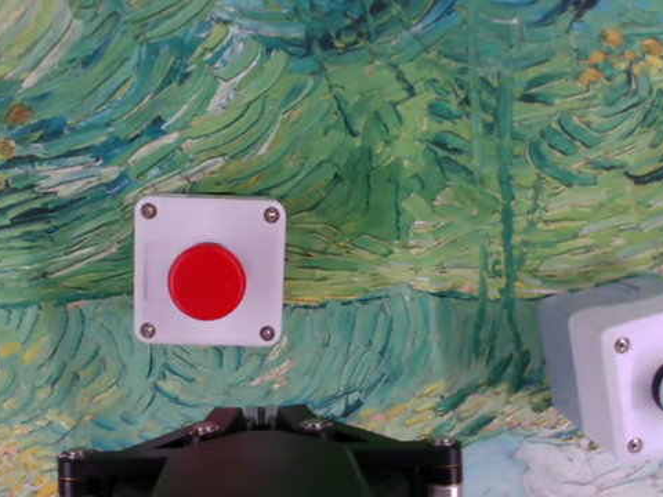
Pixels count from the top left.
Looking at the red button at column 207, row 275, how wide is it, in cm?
Best guess: 3.4 centimeters.
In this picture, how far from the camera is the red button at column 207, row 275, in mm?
Close to 277 millimeters.
